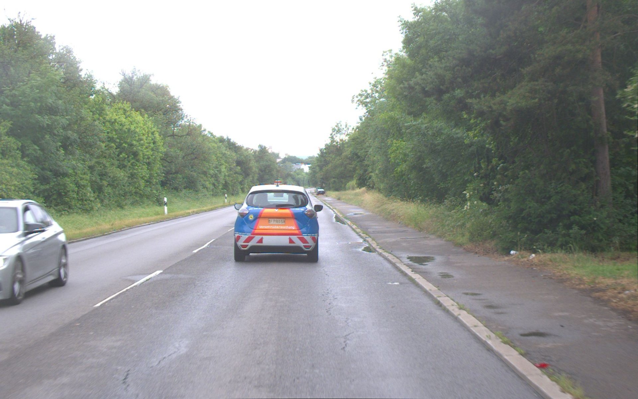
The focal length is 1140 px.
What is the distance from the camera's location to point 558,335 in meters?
11.1

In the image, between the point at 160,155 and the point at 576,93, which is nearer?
the point at 576,93

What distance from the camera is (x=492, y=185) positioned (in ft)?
86.3

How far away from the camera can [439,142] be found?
3262 centimetres

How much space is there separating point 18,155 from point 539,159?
26.1 meters

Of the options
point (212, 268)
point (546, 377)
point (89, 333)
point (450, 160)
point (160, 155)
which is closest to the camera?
point (546, 377)

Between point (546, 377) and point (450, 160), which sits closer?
point (546, 377)

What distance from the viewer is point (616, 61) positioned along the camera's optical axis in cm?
2324

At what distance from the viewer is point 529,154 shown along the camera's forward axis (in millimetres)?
23493

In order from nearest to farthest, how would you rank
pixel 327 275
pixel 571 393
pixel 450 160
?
pixel 571 393 → pixel 327 275 → pixel 450 160

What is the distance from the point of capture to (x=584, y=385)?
27.4ft

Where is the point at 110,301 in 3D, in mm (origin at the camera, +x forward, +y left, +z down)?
(14964, 2707, 1388)

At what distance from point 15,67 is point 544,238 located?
4072 centimetres

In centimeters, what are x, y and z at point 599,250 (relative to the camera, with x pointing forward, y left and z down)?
(2078, -516, 100)

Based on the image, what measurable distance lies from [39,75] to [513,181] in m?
36.1

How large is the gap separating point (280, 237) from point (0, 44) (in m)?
36.9

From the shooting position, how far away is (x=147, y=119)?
249 feet

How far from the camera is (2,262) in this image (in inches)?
603

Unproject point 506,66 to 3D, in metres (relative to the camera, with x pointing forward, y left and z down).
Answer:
(22.57, -3.76, -2.54)

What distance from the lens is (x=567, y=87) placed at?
70.2ft

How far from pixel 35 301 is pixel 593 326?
25.7 feet

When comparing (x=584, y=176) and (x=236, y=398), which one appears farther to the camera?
(x=584, y=176)

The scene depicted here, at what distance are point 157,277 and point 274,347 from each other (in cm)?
877
